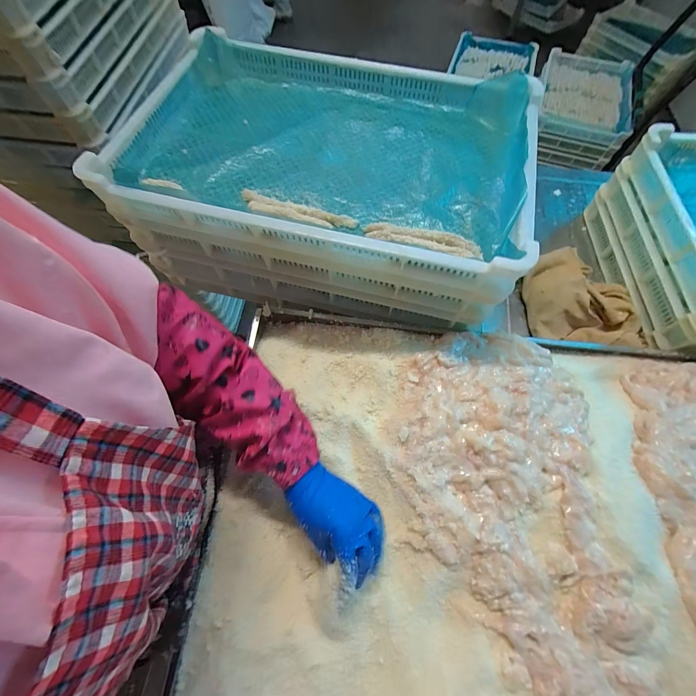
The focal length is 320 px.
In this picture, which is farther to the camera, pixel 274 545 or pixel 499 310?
pixel 499 310

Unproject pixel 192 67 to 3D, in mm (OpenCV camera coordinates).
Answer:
(-274, -494, 565)

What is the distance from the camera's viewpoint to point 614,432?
420 mm

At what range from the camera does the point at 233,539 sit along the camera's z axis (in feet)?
1.26

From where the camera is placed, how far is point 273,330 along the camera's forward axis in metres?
0.53

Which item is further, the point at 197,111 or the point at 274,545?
the point at 197,111

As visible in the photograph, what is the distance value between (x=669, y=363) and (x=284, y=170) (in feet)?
2.14

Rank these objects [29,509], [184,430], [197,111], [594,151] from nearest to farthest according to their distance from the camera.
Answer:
[29,509]
[184,430]
[197,111]
[594,151]

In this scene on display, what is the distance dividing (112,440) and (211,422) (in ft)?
0.43

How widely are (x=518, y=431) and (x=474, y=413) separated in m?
0.06

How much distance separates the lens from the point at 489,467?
0.39 meters

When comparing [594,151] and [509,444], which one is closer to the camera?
[509,444]

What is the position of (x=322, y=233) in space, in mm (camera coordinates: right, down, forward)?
(-32, -141, 395)

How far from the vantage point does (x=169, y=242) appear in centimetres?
51.2

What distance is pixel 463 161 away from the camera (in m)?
0.51

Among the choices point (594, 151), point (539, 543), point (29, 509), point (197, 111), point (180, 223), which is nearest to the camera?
point (29, 509)

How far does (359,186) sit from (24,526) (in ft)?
1.61

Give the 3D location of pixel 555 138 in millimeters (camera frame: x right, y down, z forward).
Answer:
(937, -946, 1449)

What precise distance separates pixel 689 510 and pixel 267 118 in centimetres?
81.8

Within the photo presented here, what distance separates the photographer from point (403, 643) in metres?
0.35

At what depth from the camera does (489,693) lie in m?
0.32

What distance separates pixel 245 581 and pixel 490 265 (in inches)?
17.92

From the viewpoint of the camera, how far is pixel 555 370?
46.1 centimetres
